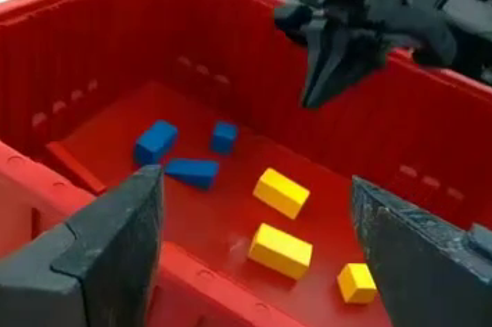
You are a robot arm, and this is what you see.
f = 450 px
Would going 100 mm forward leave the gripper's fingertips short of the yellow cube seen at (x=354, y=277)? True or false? True.
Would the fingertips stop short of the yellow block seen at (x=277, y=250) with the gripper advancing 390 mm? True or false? False.
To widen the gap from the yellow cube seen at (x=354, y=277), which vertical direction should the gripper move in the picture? Up.
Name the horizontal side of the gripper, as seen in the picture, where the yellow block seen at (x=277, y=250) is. Right.
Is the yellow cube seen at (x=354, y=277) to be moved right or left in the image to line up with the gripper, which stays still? Left.
